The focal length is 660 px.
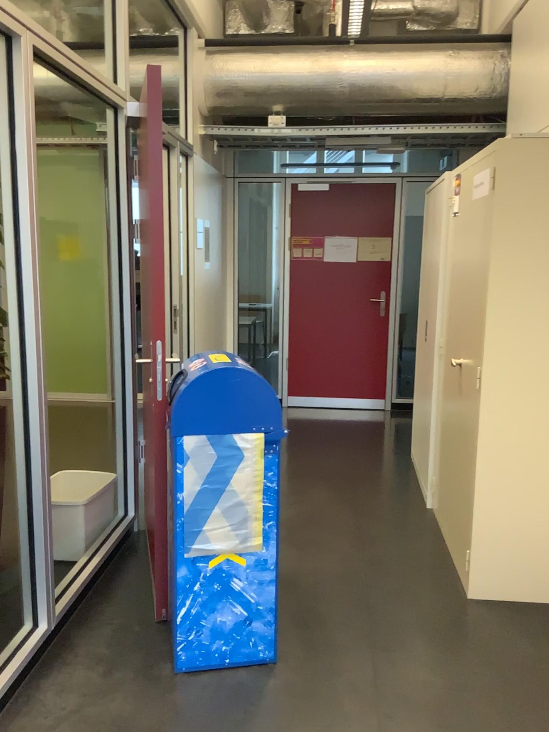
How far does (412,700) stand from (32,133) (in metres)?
2.27

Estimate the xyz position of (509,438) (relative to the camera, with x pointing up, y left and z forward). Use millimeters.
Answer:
(-296, -959, 2718)

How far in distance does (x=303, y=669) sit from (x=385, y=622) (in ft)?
1.48

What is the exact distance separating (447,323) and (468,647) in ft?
5.11

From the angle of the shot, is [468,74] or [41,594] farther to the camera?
[468,74]

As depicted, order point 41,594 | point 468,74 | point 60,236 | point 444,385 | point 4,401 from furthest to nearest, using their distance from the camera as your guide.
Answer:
point 468,74 → point 444,385 → point 60,236 → point 4,401 → point 41,594

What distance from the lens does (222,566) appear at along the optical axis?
7.49ft

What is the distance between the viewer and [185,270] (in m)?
4.68

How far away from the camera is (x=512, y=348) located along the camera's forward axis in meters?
2.64

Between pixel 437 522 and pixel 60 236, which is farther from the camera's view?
pixel 437 522

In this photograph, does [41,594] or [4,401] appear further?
[4,401]

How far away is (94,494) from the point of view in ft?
10.6

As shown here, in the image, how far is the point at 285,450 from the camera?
15.9 feet

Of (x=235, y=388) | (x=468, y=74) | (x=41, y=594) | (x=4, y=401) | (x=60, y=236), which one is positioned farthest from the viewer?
(x=468, y=74)

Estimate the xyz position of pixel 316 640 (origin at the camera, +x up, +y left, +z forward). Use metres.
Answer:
(-1.03, -0.16, 2.50)

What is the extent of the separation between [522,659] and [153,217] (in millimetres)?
2481

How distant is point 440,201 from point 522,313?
963 mm

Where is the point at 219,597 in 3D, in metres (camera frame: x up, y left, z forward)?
(-0.80, 0.19, 2.30)

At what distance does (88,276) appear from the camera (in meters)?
3.15

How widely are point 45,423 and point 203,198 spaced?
2755 millimetres

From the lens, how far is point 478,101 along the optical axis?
4.68 m

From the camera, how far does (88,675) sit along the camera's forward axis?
89.2 inches

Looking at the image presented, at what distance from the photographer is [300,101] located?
4.71m
